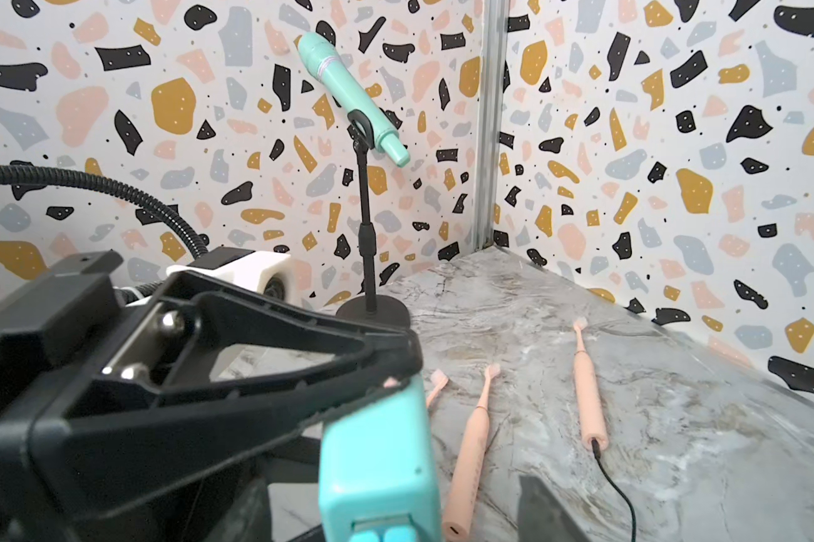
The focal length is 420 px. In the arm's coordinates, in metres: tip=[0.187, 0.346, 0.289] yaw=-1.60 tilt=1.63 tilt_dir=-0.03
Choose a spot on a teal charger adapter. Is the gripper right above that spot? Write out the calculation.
Teal charger adapter: pixel (376, 474)
Going straight down, the gripper lands at: (399, 501)
Error right in the image ~ -0.004 m
Error up in the image ~ -0.004 m
Image right, in the arm's axes = (cos(yaw), sin(yaw)) = (cos(-1.60), sin(-1.60)) = (-0.029, -1.000)
Image up, in the arm's axes = (-sin(yaw), cos(yaw)) = (1.000, -0.029)
Move = error right * image right + error up * image up = -0.004 * (-0.029, -1.000) + (-0.004) * (1.000, -0.029) = (-0.004, 0.004) m
Target = tip + move = (0.187, 0.346) + (-0.004, 0.004) = (0.183, 0.350) m
Distance to move = sqrt((-0.004)**2 + 0.004**2) = 0.006 m
Lined up (within 0.02 m)? 0.006 < 0.02, so yes
